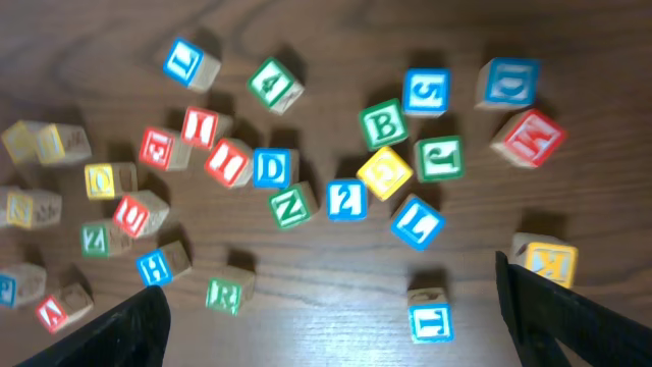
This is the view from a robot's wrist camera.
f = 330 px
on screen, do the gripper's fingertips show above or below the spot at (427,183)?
below
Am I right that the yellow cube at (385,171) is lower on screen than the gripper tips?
no
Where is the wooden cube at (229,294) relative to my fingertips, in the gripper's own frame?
left by 8.0 cm, down by 13.3 cm and forward by 14.4 cm
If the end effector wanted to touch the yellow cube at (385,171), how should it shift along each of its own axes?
right by 4.6 cm, down by 2.5 cm and forward by 15.7 cm
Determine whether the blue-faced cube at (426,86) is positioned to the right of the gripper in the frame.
yes
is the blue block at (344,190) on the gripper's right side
yes
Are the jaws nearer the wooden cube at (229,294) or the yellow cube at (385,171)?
the yellow cube
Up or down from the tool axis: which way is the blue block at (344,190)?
down
